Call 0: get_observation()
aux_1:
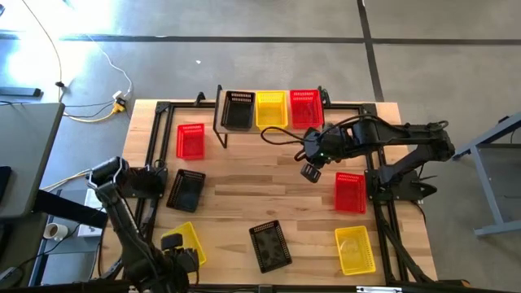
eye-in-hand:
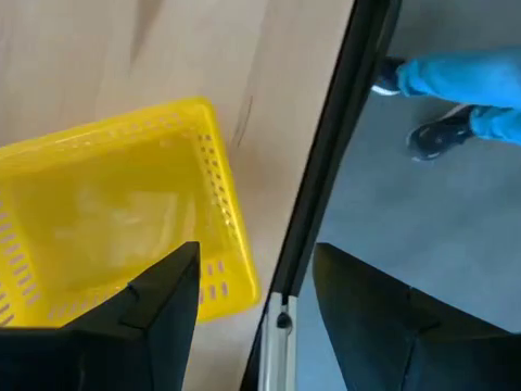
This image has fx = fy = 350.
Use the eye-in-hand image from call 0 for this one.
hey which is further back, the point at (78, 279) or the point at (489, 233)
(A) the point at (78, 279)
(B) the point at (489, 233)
B
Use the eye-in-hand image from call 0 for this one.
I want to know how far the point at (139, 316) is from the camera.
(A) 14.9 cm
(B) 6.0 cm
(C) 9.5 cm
B
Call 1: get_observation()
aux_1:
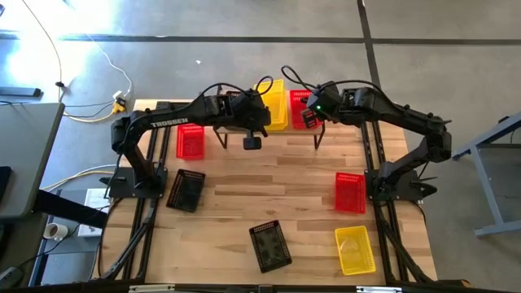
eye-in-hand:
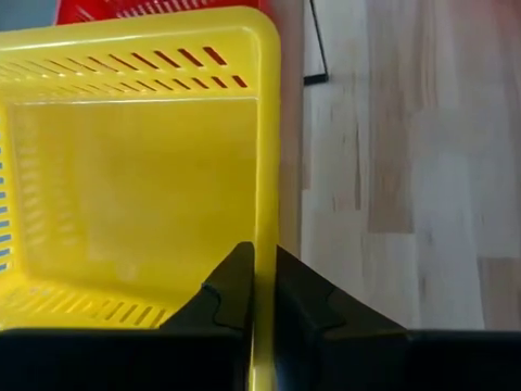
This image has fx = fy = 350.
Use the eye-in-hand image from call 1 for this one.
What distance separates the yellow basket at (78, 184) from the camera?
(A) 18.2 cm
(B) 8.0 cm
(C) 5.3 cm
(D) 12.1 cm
A
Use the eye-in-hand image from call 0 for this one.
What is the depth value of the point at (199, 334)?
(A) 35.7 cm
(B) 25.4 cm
B
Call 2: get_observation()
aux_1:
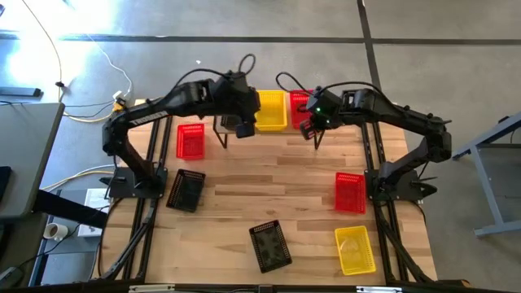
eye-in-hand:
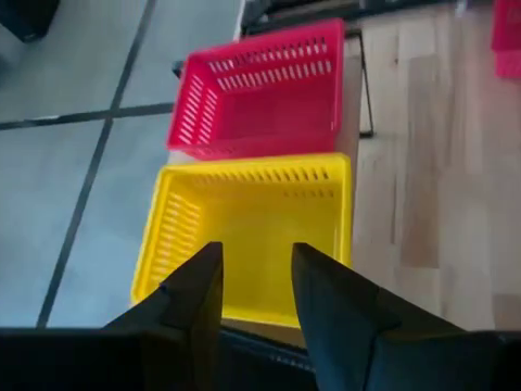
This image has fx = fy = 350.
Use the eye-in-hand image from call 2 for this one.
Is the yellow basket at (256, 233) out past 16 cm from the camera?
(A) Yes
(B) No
A
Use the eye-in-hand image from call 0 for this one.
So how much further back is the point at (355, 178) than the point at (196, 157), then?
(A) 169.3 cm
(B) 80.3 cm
B
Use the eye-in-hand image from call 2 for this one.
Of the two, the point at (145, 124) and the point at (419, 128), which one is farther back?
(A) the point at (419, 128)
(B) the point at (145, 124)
B
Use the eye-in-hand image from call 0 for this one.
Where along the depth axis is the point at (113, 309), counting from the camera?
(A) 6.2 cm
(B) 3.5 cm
A
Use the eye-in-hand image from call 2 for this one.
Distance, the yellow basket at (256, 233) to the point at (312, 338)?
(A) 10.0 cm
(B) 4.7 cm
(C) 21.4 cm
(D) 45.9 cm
C
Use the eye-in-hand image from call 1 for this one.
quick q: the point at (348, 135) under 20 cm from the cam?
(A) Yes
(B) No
B
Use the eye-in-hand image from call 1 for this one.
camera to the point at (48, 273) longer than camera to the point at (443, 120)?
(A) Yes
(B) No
B
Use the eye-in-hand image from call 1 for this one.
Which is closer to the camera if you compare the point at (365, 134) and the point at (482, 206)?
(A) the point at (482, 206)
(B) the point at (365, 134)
A
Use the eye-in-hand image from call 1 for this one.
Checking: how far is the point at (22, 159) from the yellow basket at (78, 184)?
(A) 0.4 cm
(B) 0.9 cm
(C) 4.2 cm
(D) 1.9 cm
C
